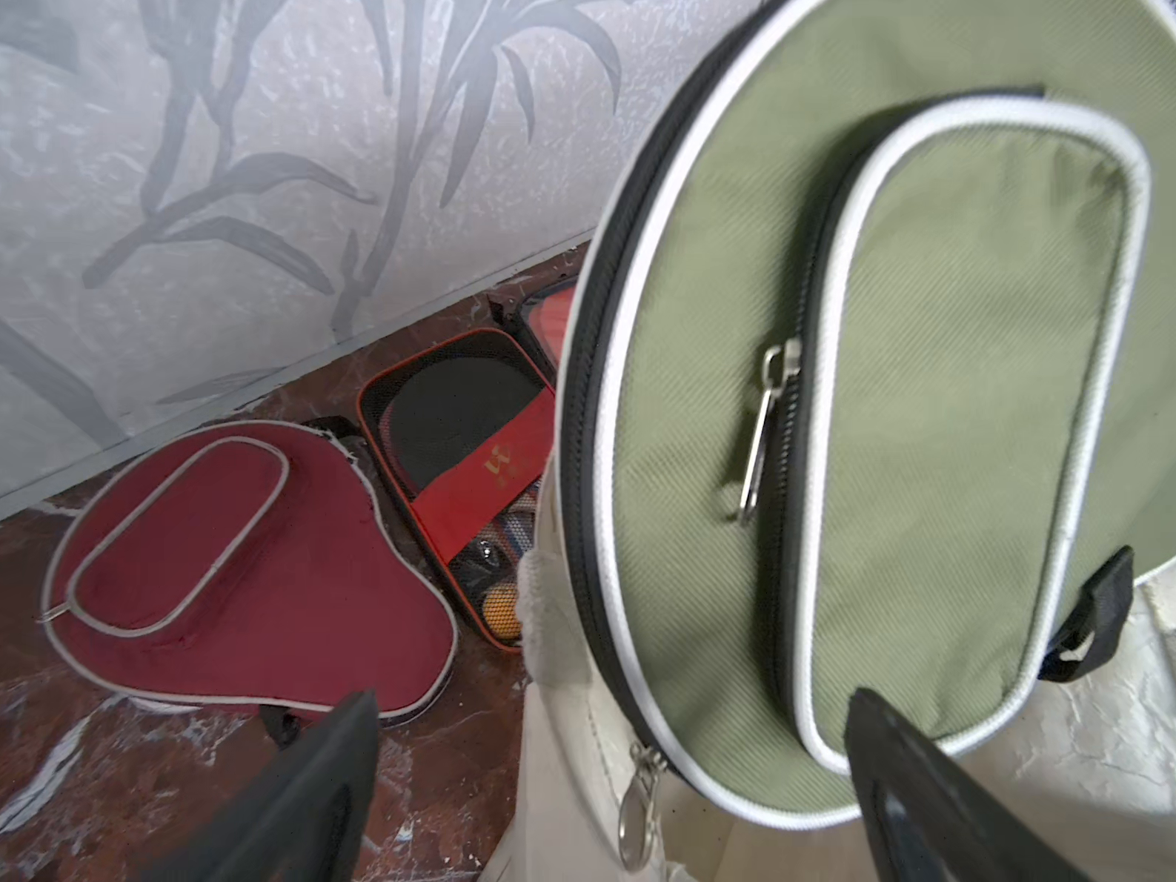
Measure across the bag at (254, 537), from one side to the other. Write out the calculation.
Real span ≈ 20.5 cm
Opposite edges: (242, 706), (263, 421)
Span in the image = √((263 − 242)² + (706 − 421)²) = 286 px
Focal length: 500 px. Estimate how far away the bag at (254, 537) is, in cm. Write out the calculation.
Distance from the camera = focal length × real span ÷ span in the image = 500 × 20.5 ÷ 286 = 35.8 cm
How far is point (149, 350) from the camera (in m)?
0.41
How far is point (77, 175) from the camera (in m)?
0.31
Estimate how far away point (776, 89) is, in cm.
9.9
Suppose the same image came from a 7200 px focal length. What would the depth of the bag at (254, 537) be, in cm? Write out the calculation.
Distance from the camera = focal length × real span ÷ span in the image = 7200 × 20.5 ÷ 286 = 516.1 cm
